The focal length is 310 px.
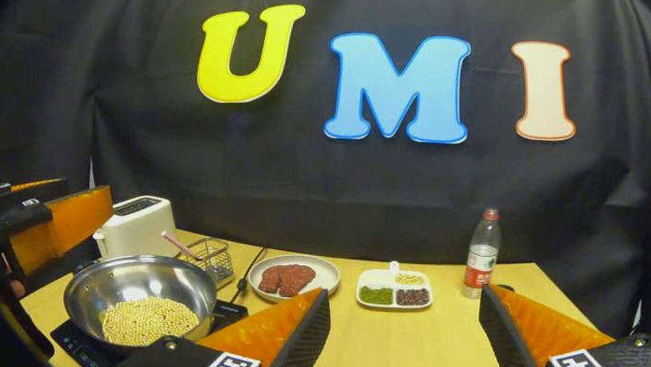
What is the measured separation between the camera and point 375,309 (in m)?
0.556

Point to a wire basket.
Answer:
[206, 257]

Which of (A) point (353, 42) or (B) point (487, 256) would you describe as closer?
(B) point (487, 256)

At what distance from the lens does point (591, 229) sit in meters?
0.573

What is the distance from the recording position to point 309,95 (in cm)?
75.4

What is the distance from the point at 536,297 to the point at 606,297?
1.141ft

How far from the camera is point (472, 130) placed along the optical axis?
65.4cm

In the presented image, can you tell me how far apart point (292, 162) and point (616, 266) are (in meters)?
0.978

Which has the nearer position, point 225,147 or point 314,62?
point 314,62

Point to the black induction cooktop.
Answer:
(83,346)

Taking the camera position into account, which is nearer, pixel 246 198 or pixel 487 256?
pixel 487 256

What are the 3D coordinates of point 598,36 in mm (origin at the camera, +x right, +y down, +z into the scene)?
(743, -485, 485)

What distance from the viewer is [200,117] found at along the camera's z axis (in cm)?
83.4

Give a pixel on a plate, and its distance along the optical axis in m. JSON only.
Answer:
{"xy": [325, 275], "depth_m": 0.684}

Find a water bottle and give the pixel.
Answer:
[482, 254]

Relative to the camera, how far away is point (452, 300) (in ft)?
1.825

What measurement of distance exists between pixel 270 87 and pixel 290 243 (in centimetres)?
48.6

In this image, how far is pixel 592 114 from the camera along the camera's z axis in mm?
537

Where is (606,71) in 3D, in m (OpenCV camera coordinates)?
(0.754, -0.357, 0.497)

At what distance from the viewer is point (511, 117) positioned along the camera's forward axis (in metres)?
0.618

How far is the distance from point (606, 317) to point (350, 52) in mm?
1173

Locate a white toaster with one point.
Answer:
(134, 225)
